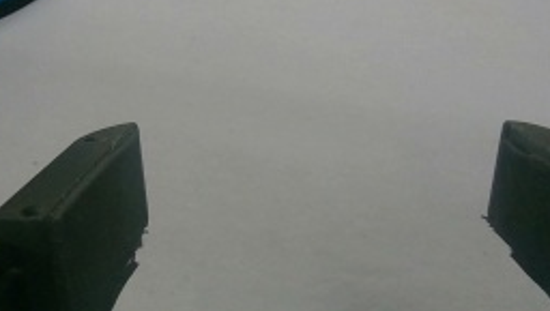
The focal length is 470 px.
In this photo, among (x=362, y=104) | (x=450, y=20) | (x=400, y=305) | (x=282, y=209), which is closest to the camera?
(x=400, y=305)

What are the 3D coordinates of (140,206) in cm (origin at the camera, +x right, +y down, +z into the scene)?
(-2.7, 1.0, 9.5)

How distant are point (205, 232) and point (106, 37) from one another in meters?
0.113

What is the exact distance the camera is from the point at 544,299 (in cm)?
13.6

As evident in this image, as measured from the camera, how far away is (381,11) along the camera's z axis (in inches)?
8.45

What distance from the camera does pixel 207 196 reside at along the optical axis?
6.44 inches

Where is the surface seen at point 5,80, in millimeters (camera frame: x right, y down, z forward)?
(-116, -32, 203)

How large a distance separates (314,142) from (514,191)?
0.091m

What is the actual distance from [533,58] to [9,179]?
212mm

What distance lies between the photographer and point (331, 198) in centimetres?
16.0

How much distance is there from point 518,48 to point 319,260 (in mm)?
130

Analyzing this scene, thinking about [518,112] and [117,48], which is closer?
[518,112]

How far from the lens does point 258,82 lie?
0.193 metres

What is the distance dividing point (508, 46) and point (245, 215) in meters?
0.135

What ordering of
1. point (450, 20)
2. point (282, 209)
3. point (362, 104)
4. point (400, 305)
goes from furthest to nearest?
point (450, 20) → point (362, 104) → point (282, 209) → point (400, 305)

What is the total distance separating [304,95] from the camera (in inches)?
7.38

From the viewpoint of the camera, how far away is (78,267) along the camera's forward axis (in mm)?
72

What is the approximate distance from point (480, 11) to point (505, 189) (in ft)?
0.485

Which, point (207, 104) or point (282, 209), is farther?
point (207, 104)

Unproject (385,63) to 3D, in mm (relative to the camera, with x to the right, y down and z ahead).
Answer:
(47, -39, 195)

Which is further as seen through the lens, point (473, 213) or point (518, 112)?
point (518, 112)

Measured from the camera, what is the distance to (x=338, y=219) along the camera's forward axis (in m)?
0.155

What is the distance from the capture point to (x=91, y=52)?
209 mm
